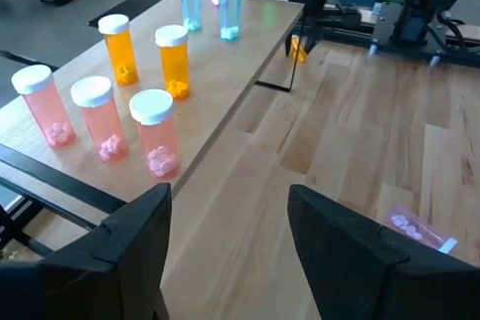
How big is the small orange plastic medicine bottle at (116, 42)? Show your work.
Actual size ≈ 6.6 cm
Opposite edges: (112, 15), (123, 85)
Apparent size = sqrt((123 - 112)^2 + (85 - 15)^2) = 71 px
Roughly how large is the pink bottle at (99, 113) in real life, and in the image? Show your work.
Actual size ≈ 6.6 cm
Opposite edges: (87, 77), (115, 161)
Apparent size = sqrt((115 - 87)^2 + (161 - 77)^2) = 89 px
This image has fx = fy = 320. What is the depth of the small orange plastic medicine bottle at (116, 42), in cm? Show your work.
Depth = focal length * actual size / apparent size = 320 * 6.6 / 71 = 29.7 cm
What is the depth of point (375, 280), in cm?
6.3
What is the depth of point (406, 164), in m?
0.420
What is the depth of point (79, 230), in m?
0.368
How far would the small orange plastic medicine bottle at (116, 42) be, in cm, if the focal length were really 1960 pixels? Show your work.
Depth = focal length * actual size / apparent size = 1960 * 6.6 / 71 = 182.2 cm
